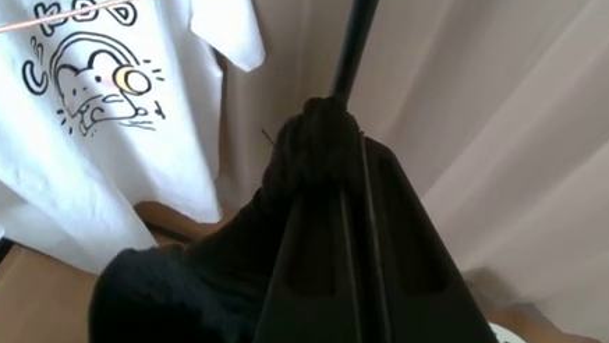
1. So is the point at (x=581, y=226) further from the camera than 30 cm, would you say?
Yes
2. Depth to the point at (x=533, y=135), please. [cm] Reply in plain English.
The point at (x=533, y=135) has a depth from the camera of 70.9 cm.
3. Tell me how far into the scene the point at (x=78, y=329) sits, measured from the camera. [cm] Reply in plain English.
Measured from the camera, the point at (x=78, y=329) is 113.0 cm away.
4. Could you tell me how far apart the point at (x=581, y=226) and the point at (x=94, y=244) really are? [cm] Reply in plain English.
The point at (x=581, y=226) and the point at (x=94, y=244) are 87.4 cm apart.
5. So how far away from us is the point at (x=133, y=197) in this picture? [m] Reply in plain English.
The point at (x=133, y=197) has a depth from the camera of 0.896 m.
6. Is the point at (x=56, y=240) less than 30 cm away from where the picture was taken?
No
